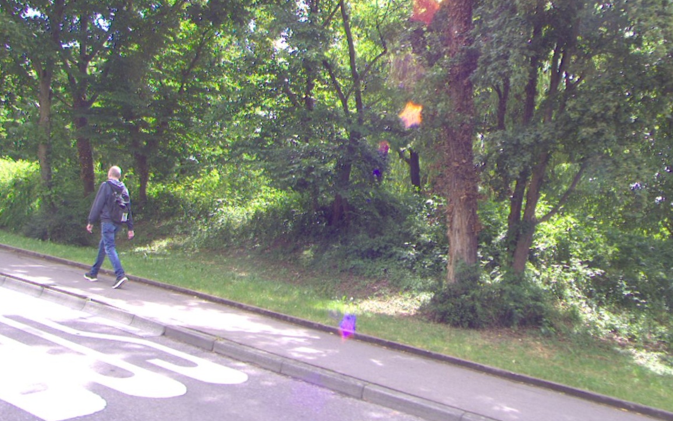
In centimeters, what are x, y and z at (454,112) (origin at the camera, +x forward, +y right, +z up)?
(1012, 208, 164)

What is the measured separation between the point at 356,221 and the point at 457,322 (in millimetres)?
7245

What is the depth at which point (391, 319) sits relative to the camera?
9214mm

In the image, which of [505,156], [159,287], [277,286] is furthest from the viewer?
[277,286]

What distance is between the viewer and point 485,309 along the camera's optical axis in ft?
31.8

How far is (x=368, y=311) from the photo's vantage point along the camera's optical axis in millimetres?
10058

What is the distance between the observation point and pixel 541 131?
8.68 m

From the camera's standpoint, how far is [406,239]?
47.5 feet

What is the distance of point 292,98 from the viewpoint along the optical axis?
16.1 meters

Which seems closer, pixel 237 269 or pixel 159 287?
pixel 159 287

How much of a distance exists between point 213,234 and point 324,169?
598 cm

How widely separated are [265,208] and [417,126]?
28.9 feet

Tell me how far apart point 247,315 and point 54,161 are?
10.6 meters

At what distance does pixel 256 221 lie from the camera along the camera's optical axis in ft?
59.0

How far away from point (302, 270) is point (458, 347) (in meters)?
7.07

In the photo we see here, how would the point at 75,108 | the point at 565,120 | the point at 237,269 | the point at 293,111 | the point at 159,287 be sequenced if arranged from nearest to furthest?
the point at 565,120
the point at 159,287
the point at 237,269
the point at 293,111
the point at 75,108

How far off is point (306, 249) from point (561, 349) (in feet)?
26.8

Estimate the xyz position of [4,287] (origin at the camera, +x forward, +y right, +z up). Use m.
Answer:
(8.89, -5.04, -1.13)

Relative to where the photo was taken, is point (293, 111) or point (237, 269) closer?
point (237, 269)

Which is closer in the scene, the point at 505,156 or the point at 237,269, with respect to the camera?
the point at 505,156

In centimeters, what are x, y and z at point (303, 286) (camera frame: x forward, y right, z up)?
(1294, -74, -164)

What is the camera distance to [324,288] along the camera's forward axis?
12.4 m

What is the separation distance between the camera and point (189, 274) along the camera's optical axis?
11.6m
